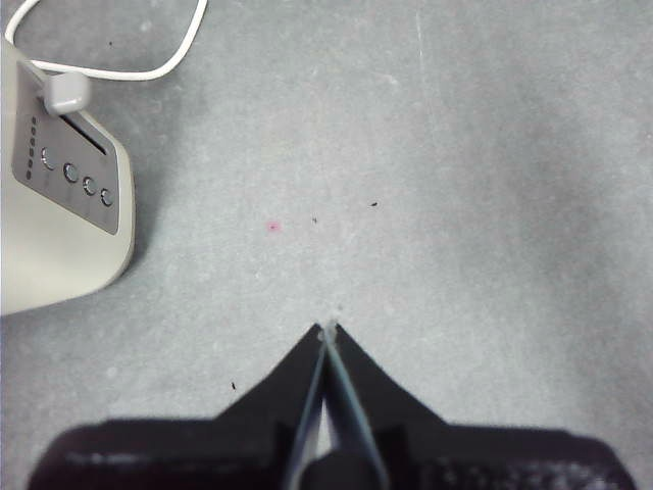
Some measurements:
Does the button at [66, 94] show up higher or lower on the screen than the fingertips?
higher
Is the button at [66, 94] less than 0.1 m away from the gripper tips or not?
no
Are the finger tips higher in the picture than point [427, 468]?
yes
